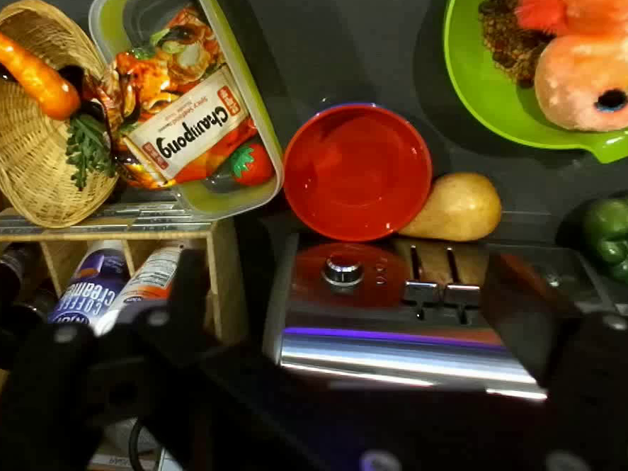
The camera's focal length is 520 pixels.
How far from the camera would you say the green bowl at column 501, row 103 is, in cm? That's 45.6 centimeters.
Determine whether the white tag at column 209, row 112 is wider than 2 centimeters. Yes
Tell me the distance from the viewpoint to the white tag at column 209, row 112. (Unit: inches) Its depth is about 19.2 inches.
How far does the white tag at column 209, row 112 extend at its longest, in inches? 4.4 inches end to end.
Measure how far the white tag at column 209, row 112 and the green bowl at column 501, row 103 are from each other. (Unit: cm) It comes to 26.1 centimeters.
